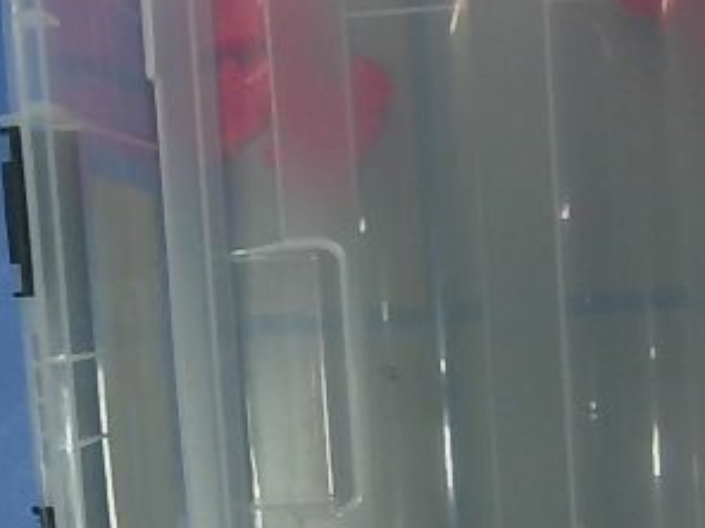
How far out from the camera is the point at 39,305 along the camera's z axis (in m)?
0.34

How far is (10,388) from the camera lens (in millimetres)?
505

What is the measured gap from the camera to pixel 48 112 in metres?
0.34

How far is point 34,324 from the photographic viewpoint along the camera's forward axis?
1.107ft

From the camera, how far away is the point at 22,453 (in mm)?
505
